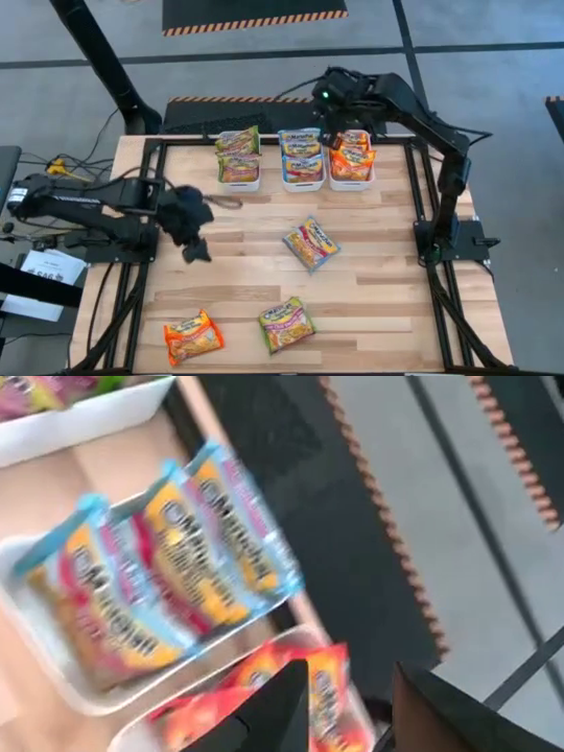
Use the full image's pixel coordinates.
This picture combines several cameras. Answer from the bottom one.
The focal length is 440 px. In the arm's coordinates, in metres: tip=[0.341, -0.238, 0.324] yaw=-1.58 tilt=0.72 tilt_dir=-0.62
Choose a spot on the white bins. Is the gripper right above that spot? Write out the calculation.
White bins: pixel (36, 630)
Spot straight below the gripper: (161, 692)
Gap right in the image ≈ -0.099 m
Gap up in the image ≈ 0.043 m
Image right, in the arm's axes = (cos(yaw), sin(yaw)) = (cos(-1.58), sin(-1.58)) = (-0.009, -1.000)
Image up, in the arm's axes = (-sin(yaw), cos(yaw)) = (1.000, -0.009)
Move = gap right × image right + gap up × image up = -0.099 × (-0.009, -1.000) + 0.043 × (1.000, -0.009) = (0.044, 0.099) m
Goal = tip + move = (0.341, -0.238) + (0.044, 0.099) = (0.385, -0.139) m
Length of the move = √(0.044² + 0.099²) = 0.108 m
Lined up (within 0.02 m)? 0.108 ≥ 0.02, so no
